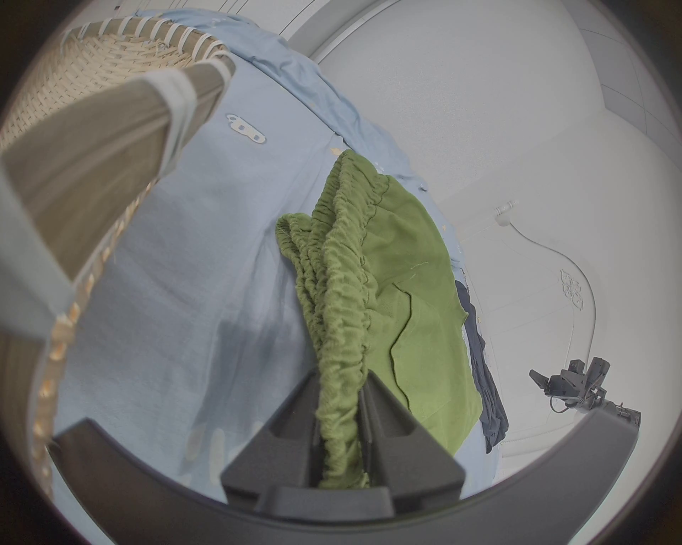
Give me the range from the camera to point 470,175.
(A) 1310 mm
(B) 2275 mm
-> A
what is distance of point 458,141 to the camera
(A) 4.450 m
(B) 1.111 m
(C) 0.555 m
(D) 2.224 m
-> B
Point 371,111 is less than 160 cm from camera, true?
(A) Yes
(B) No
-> A
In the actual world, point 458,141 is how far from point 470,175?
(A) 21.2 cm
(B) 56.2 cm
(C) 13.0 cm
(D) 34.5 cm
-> D
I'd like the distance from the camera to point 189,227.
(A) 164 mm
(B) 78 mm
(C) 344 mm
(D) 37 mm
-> B
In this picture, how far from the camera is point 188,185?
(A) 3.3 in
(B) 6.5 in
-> A
